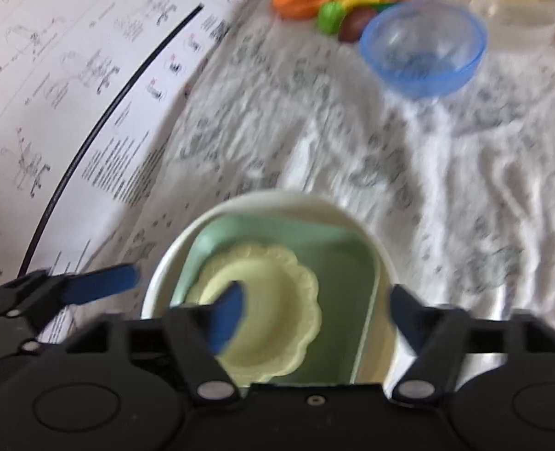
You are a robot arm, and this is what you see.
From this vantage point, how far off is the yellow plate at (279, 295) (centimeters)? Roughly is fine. Somewhere near 22 cm.
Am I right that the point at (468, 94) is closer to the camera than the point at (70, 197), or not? Yes
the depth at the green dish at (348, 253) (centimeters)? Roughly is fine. The depth is 21 cm.
